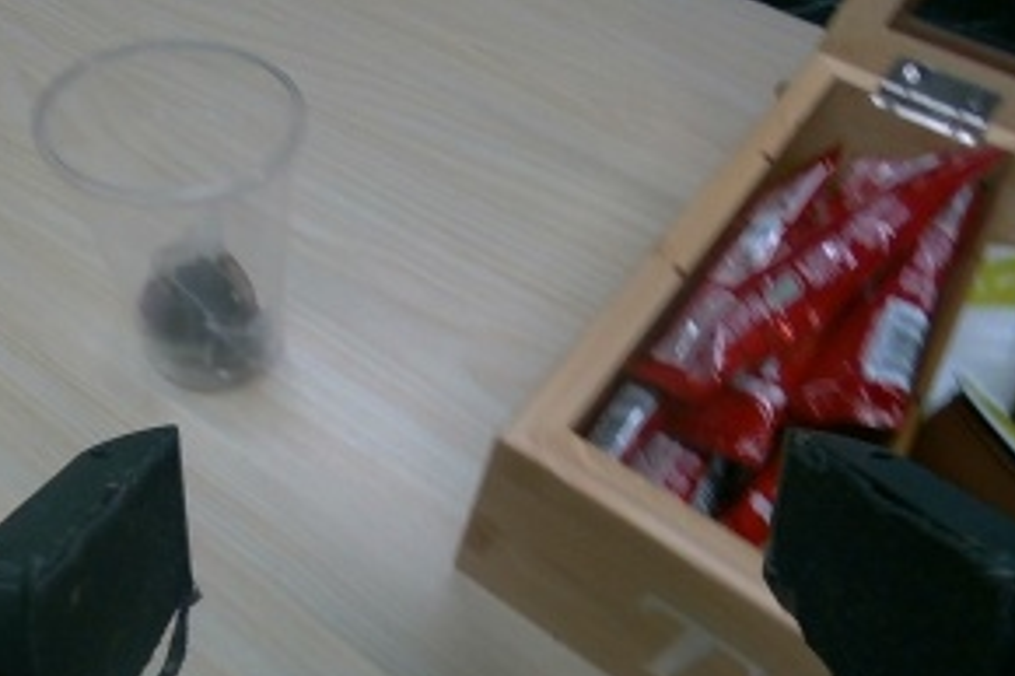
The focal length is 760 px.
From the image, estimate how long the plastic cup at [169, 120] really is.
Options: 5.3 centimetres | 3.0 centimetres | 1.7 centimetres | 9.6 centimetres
9.6 centimetres
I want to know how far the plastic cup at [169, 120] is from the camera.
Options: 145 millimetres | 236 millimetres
236 millimetres
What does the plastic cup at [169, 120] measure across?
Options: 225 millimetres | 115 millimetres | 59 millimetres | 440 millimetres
59 millimetres
